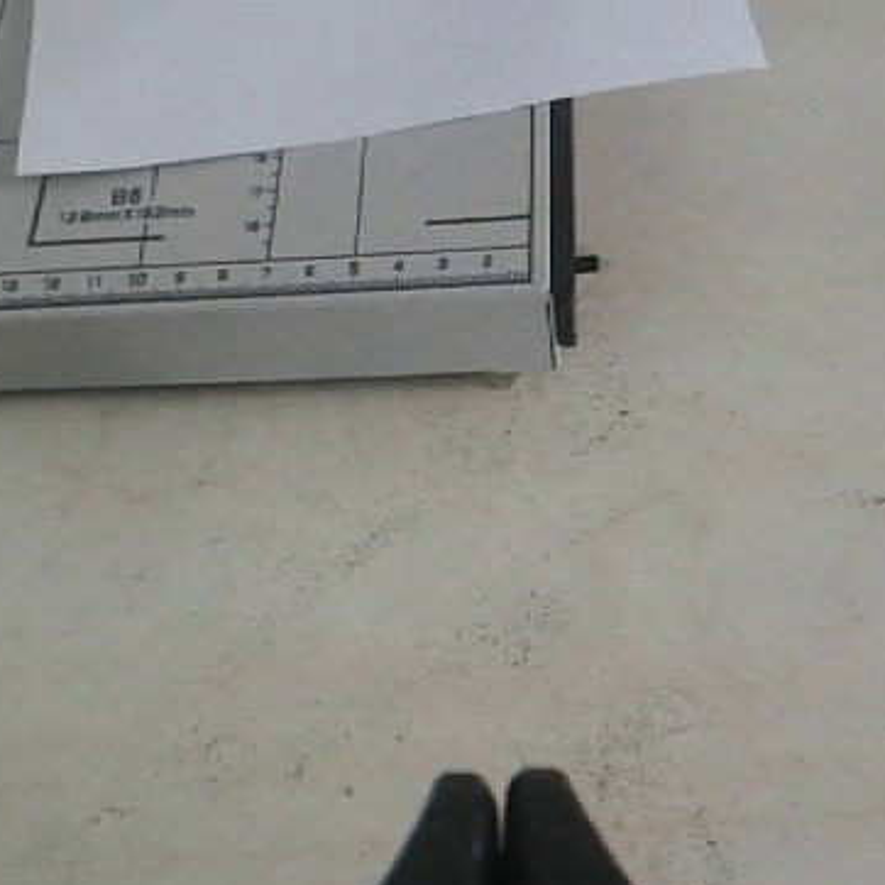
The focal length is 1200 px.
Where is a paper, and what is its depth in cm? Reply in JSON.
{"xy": [138, 84], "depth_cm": 30.4}
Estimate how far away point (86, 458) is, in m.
0.305
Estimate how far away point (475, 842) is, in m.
0.099
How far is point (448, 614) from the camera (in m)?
0.275
